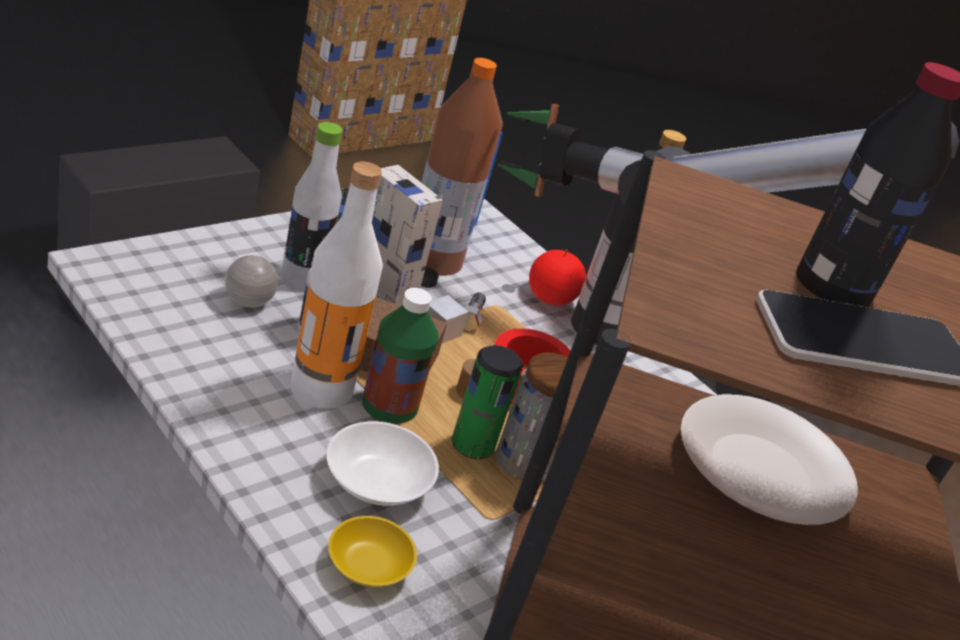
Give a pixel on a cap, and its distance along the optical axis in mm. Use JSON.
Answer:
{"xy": [429, 278], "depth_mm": 1504}

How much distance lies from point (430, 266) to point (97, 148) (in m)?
1.96

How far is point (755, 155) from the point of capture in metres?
1.19

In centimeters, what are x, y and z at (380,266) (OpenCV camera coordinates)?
(-10.9, -5.9, 117.2)

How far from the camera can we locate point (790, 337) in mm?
732

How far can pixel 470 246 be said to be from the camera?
5.335 feet

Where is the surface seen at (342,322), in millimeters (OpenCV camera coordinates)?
(-152, 3, 1179)

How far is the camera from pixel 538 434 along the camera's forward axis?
1.18m

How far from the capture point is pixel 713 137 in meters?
4.36

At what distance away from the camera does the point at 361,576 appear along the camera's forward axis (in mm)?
1059

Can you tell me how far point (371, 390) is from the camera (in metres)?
1.24

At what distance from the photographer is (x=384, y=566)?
1.08 meters

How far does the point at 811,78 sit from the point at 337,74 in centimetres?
250.3

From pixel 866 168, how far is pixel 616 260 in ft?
0.94

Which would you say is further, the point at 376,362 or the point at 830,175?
the point at 376,362

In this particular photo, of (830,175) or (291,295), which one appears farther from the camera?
(291,295)

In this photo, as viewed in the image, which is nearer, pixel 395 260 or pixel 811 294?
pixel 811 294

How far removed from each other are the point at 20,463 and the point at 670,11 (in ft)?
11.15
